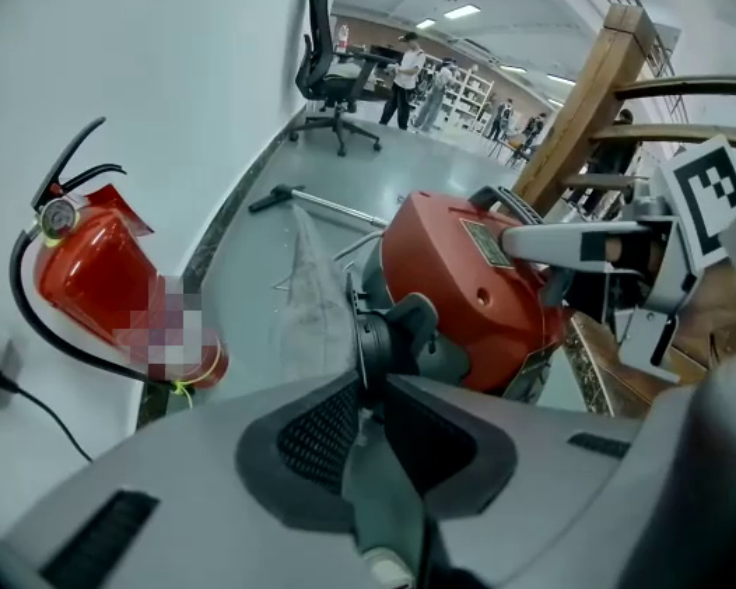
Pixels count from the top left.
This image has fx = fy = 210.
1. Give me the difference in range between point 500,112 and point 521,343, the first being farther. In inches, please. Roughly is fine.
122 inches
2. For point 280,142 and point 207,256, which is farther from the camera?
Point 280,142
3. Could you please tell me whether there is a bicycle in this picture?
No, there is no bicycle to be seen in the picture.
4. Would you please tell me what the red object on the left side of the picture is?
A fire extinguisher.
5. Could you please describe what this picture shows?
The picture shows an indoor room seen from a robot's camera, with a fire extinguisher by a white wall, a red and black machine in the middle, an office chair, and people in the background.
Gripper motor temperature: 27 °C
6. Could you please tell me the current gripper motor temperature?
The gripper motor temperature is 27 °C.
7. I'd like the distance from the camera to the point located at 392,335. In inches, please. Roughly is fine.
5 inches
